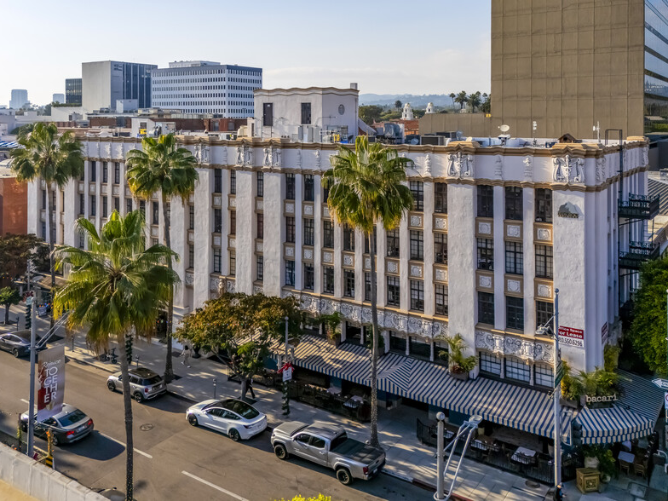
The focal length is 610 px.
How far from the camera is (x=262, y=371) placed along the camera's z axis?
39.3 m

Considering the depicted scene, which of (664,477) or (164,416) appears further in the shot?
(164,416)

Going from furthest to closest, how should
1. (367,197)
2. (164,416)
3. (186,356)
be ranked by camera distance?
1. (186,356)
2. (164,416)
3. (367,197)

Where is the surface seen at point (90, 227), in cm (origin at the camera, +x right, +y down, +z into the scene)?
(-989, -95, 2482)

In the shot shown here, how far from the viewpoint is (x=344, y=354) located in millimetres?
39080

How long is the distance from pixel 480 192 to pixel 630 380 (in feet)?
42.9

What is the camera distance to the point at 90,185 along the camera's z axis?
54611 mm

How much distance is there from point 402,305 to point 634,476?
49.1ft

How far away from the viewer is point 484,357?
116ft

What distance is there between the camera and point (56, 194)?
58.6 m

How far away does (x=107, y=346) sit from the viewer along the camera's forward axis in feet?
80.5

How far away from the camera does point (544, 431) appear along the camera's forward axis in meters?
30.3

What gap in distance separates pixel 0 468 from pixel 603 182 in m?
30.1

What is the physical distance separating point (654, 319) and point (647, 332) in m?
0.83

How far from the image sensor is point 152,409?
38.3 metres

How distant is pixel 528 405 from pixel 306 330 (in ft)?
52.0

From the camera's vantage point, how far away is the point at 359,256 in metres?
38.9

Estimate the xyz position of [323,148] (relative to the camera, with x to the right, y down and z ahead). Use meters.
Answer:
(-0.70, -6.60, 39.81)

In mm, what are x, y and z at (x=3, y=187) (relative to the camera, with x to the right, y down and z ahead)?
(-35638, -6762, 65723)

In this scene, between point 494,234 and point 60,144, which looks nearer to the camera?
point 494,234

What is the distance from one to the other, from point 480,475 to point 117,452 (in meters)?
19.1

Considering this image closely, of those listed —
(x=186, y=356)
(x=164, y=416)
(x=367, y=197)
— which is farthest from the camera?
(x=186, y=356)

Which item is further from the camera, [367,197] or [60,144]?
[60,144]
